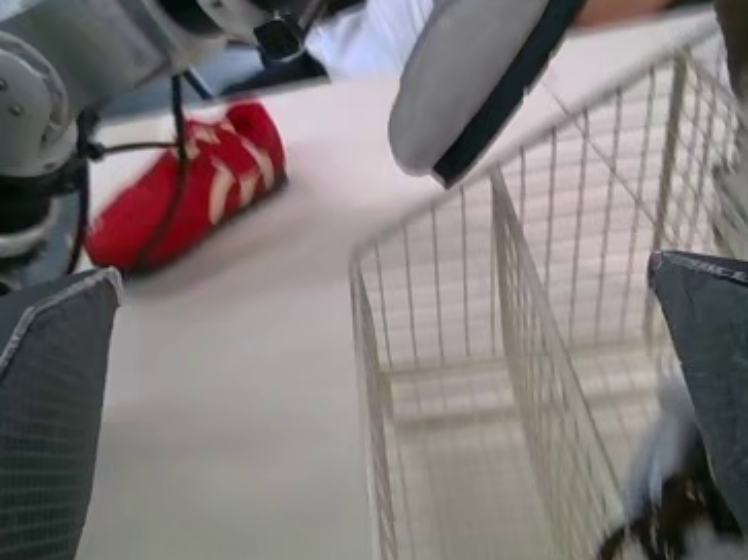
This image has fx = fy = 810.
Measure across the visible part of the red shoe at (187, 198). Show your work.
Real size ≈ 6.5 cm
Endpoints: (159, 158), (211, 232)
Size in the image = √((211 - 159)² + (232 - 158)²) = 90 px
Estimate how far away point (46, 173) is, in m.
0.341
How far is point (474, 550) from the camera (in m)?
0.347
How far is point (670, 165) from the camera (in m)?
0.319
